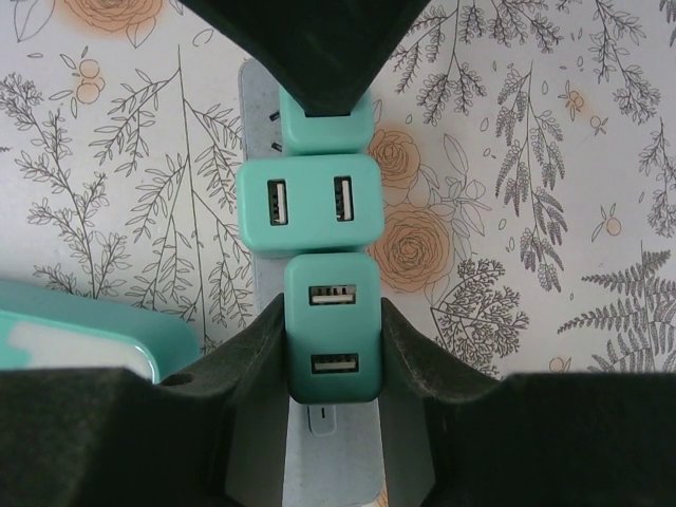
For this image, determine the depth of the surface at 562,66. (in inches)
8.0 inches
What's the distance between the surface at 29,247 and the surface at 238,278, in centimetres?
8.6 centimetres
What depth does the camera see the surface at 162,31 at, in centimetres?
18.1 centimetres
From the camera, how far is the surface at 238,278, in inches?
7.1 inches
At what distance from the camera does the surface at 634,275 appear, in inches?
8.0 inches
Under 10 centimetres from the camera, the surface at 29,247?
no
